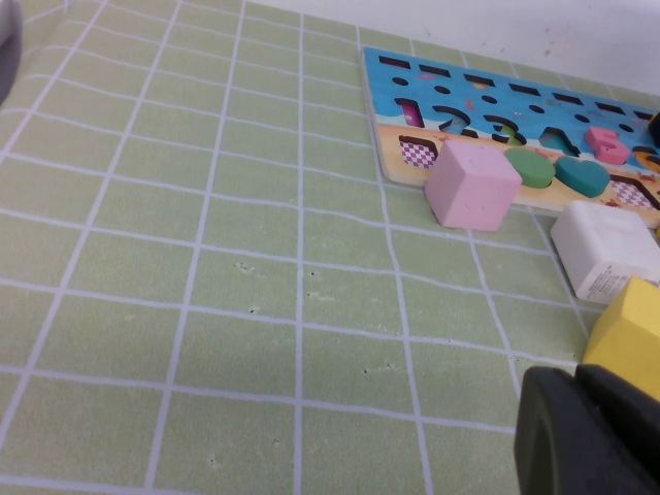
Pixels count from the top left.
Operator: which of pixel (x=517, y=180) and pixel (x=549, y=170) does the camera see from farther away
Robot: pixel (x=549, y=170)
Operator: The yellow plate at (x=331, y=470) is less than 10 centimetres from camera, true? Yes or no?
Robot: Not in view
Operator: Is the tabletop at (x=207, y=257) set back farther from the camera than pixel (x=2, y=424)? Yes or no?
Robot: Yes
